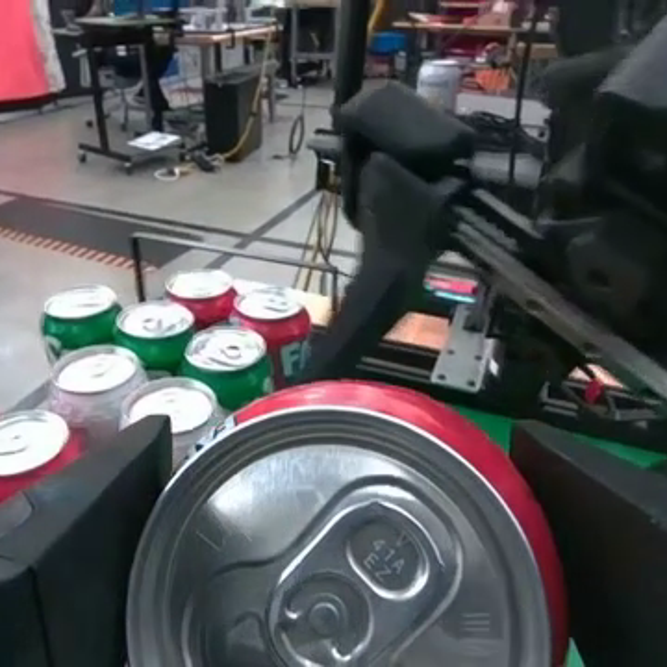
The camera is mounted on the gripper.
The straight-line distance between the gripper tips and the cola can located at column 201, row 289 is 391 mm.
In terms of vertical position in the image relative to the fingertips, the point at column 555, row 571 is further down.
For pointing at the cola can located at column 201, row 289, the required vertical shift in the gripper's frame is down.
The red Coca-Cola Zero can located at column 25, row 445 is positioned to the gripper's left.
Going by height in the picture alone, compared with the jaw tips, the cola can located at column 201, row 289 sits higher.
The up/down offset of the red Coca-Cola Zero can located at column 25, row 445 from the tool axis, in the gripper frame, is 111 mm down.
